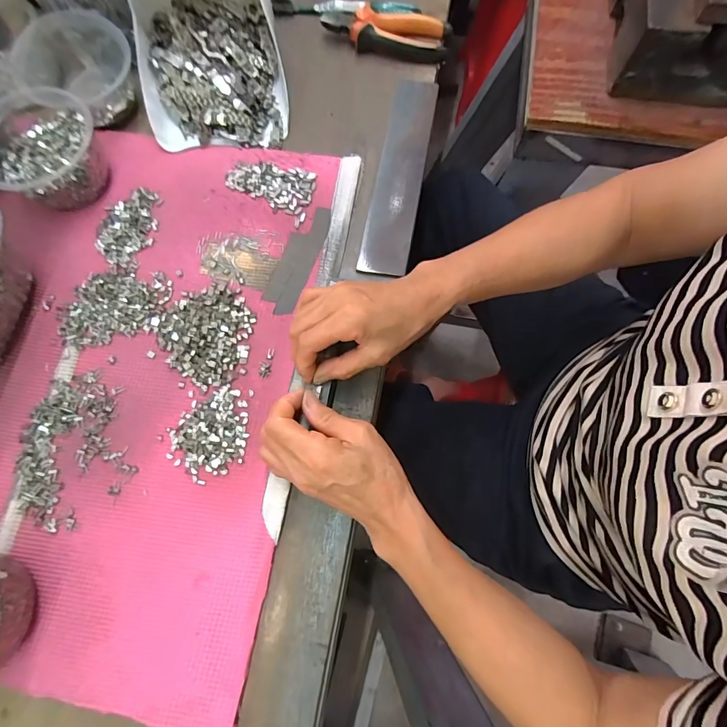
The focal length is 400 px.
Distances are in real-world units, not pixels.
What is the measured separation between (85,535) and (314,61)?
0.562 m

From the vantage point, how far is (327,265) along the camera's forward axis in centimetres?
39.6

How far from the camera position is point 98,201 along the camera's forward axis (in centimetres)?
42.3

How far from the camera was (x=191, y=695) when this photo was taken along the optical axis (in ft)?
0.981

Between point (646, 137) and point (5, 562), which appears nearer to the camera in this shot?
point (5, 562)

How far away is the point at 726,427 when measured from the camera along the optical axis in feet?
0.720

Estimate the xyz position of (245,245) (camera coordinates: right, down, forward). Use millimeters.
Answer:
(-121, -121, 405)

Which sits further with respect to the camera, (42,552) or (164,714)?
(42,552)

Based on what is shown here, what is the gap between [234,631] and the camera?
0.313 meters

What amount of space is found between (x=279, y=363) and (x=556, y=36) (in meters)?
0.564

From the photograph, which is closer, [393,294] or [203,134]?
[393,294]

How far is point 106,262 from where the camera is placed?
40.4 centimetres

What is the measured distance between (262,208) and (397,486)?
1.016 feet

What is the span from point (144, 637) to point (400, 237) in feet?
1.362

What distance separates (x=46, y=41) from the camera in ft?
1.484

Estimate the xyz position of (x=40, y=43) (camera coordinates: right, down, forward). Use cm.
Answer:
(-37.0, -36.6, 45.4)

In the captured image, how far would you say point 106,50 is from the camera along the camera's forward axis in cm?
44.9

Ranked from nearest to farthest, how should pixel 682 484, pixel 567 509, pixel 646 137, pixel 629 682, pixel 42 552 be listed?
pixel 682 484
pixel 629 682
pixel 42 552
pixel 567 509
pixel 646 137

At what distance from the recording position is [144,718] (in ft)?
0.977

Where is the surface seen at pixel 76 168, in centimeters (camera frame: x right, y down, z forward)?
(-28.0, -19.0, 38.5)

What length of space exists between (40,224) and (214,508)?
33.8cm

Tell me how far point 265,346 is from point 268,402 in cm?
5.3

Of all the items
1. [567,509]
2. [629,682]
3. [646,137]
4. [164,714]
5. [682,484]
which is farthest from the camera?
[646,137]
